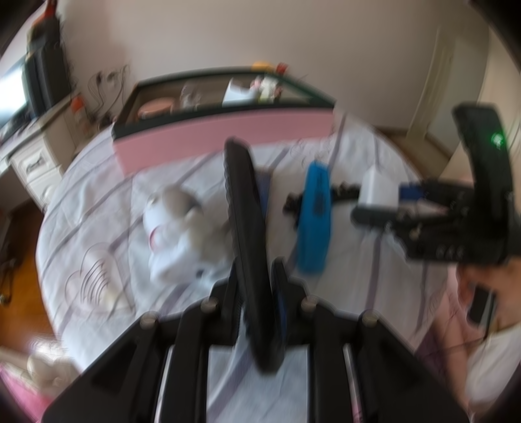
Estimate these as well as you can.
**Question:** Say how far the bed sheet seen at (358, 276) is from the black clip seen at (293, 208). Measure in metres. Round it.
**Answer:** 0.08 metres

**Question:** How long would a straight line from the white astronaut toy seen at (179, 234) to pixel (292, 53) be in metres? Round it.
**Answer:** 1.57 metres

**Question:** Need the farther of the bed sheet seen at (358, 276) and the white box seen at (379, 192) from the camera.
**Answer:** the white box

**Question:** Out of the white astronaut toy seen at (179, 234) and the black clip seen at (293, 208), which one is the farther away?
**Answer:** the black clip

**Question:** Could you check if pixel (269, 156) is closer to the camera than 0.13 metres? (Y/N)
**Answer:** N

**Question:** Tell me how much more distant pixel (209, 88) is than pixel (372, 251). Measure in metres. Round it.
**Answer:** 0.20 metres

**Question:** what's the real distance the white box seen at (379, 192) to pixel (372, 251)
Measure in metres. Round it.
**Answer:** 0.05 metres

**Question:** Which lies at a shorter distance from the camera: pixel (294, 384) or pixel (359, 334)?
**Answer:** pixel (359, 334)

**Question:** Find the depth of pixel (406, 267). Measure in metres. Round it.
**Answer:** 0.14 metres

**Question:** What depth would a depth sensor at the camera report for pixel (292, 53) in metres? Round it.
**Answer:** 1.09 metres

